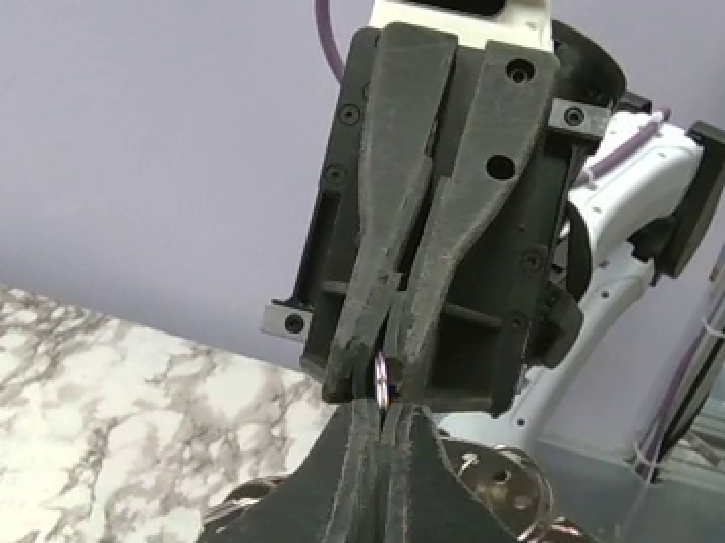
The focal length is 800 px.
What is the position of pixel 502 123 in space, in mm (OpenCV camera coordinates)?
(37, -39, 212)

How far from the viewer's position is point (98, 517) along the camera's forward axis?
23.79 inches

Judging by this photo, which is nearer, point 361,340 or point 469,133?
point 361,340

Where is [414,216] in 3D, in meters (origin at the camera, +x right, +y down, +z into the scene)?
(0.013, -0.013, 0.191)

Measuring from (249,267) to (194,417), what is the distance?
6.84 inches

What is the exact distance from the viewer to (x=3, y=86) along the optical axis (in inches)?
31.13

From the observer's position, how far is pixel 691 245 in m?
0.553

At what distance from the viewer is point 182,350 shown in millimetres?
824

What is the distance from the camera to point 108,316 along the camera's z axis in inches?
33.19

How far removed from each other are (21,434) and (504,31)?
0.563 m

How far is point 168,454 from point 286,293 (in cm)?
22.5

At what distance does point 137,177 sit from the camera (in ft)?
2.661

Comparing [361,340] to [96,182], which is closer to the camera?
[361,340]

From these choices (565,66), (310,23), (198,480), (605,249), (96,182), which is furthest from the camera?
(96,182)

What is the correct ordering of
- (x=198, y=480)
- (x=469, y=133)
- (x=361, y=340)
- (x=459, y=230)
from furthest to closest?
(x=198, y=480) > (x=469, y=133) > (x=459, y=230) > (x=361, y=340)

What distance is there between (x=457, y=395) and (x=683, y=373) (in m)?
0.664

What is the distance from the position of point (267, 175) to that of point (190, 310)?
17.6 centimetres

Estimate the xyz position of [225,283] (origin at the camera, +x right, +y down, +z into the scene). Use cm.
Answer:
(-14.2, 1.4, 84.6)

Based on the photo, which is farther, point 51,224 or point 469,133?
point 51,224

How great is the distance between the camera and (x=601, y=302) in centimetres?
54.7

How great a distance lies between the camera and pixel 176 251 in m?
0.838

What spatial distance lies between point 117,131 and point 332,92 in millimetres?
214

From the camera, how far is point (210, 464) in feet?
2.254
